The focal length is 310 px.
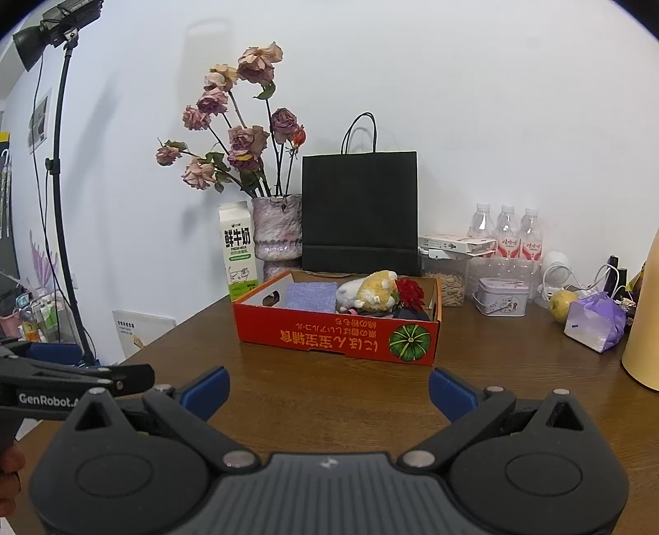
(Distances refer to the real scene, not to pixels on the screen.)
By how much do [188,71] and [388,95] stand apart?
2.139 ft

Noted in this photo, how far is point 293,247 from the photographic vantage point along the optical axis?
0.690 metres

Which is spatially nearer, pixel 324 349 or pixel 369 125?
pixel 324 349

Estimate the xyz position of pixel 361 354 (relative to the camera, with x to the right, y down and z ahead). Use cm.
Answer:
(4.6, 8.6, 44.8)

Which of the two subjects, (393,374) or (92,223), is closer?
(393,374)

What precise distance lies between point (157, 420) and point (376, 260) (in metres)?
0.599

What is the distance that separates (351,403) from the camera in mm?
356

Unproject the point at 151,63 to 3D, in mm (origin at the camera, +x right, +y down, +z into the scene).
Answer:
(-652, -847, 723)

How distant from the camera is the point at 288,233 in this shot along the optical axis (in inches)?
26.68

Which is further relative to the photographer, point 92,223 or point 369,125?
point 92,223

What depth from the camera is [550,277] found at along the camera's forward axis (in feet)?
1.895

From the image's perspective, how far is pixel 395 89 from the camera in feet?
1.993

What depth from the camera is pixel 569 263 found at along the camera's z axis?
563 millimetres

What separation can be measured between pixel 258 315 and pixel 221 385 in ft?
1.224

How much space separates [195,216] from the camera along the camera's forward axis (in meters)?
0.866

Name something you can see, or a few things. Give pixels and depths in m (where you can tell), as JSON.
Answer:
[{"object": "studio lamp", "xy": [54, 22]}, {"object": "black paper bag", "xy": [360, 214], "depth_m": 0.624}, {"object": "seed jar", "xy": [446, 280]}]

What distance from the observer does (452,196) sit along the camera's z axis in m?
0.658

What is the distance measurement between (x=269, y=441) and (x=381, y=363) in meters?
0.208
